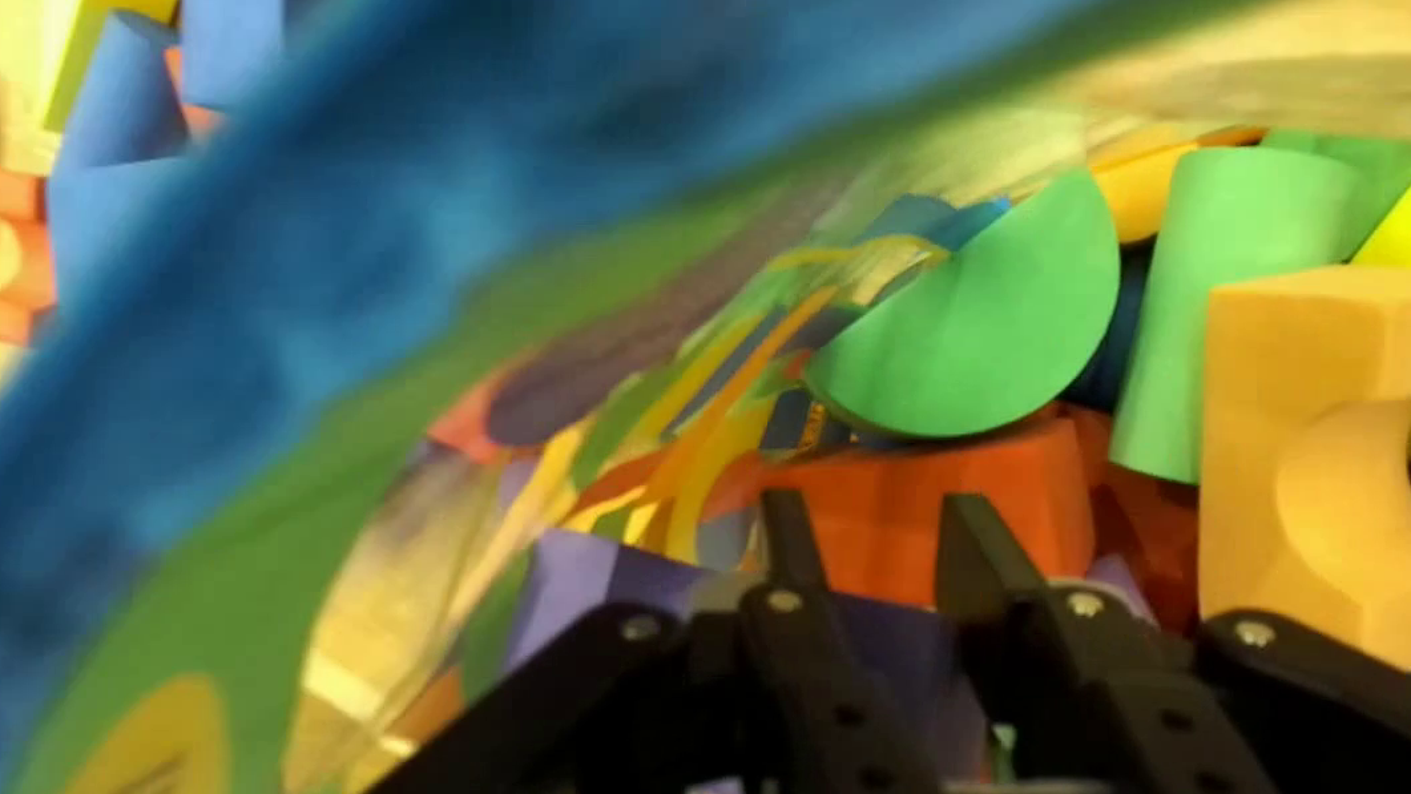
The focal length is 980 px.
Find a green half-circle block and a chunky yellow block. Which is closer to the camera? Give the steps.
Green half-circle block: pixel (972, 345), depth ≈ 26.8 cm
Chunky yellow block: pixel (80, 23), depth ≈ 39.6 cm
Depths: 26.8 < 39.6
Closer: green half-circle block
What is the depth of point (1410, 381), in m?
0.197
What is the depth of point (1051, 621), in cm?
12.5
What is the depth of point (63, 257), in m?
0.358
